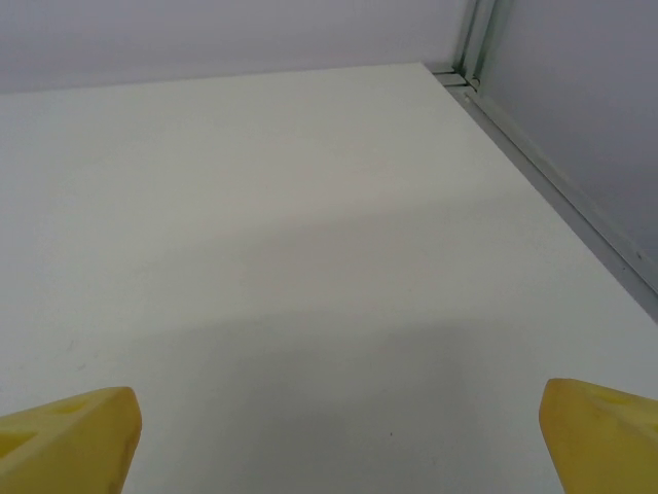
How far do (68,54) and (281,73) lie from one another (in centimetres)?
18.9

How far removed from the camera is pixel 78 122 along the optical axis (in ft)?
1.020

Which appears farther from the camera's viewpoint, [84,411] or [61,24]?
[61,24]

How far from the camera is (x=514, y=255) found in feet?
0.778

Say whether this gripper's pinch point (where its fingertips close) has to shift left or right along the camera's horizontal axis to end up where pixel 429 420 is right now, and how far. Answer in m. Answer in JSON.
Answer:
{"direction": "right", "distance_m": 0.041}

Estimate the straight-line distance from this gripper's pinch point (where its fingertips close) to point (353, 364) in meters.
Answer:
0.096

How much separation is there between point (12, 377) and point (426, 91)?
0.361m

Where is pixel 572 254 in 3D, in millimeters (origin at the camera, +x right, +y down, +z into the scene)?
(145, 5, 239)

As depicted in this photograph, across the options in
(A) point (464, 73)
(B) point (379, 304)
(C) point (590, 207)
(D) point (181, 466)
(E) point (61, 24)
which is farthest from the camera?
(A) point (464, 73)

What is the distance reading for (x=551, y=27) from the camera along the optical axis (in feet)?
1.123

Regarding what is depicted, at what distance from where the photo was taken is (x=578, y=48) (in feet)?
1.051

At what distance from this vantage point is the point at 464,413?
0.571ft

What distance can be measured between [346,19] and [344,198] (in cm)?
22.3

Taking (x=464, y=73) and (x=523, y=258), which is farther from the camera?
(x=464, y=73)

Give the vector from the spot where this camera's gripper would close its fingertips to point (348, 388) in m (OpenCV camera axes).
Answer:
(0.007, 0.028, 0.086)

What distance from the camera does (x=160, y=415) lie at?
0.168 meters

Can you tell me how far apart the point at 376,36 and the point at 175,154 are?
243 mm

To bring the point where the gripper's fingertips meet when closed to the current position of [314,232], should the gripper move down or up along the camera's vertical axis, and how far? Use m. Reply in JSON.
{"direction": "up", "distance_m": 0.045}

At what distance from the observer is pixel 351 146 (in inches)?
11.98

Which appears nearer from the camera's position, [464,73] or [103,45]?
[103,45]

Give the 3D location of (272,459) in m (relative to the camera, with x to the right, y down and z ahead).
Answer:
(-0.023, 0.085, 0.159)

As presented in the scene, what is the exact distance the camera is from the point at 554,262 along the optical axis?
0.234 meters

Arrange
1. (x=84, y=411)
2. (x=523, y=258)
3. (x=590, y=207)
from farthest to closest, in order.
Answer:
(x=590, y=207) > (x=523, y=258) > (x=84, y=411)

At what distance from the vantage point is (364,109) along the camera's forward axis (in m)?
0.341

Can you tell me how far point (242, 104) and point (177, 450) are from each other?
27.1 cm

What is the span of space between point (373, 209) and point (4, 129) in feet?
0.937

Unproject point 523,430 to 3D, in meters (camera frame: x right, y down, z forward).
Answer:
(0.082, 0.079, 0.170)
